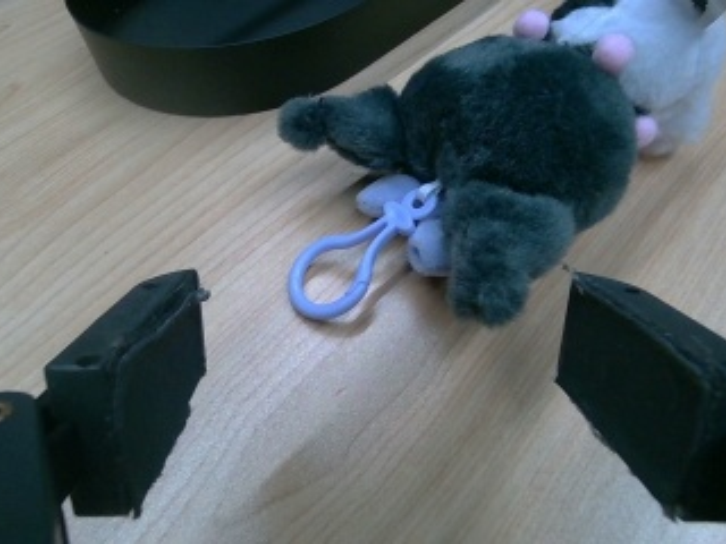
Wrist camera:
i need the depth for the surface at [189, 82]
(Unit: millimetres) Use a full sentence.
The estimated depth of the surface at [189, 82] from the camera is 192 millimetres.
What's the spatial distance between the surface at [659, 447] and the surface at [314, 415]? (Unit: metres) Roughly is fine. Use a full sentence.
The real-world distance between the surface at [659, 447] and the surface at [314, 415] is approximately 0.08 metres.
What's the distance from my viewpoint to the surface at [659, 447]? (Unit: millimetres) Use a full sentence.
Looking through the camera, the surface at [659, 447] is about 72 millimetres away.
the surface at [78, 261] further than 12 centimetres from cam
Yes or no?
yes
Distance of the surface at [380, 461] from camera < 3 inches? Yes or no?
no
